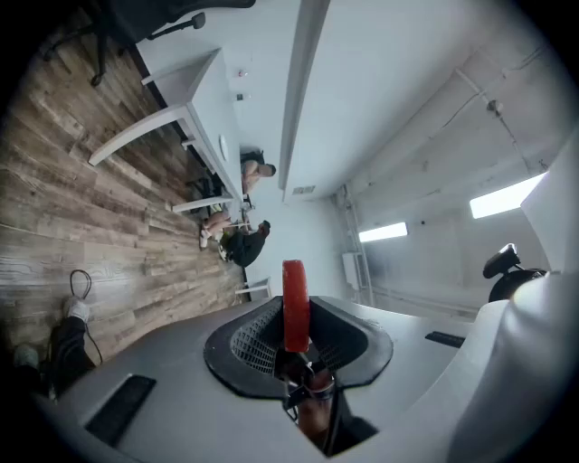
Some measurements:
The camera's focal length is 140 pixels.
Less than 8 ft between the lens and point (278, 265)? Return a boolean.
False

In terms of distance from the camera, by what margin does point (369, 300) exceed point (261, 157), in feet?
Around 3.9 ft.

Checking: how far is point (346, 266) from my camera right now, in feet?
Around 11.7 ft.

For the log: distance between point (399, 228) and point (267, 277), in feet?
Around 10.2 ft.

Is the camera closer to point (267, 277) than to point (399, 228)? Return a boolean.
False

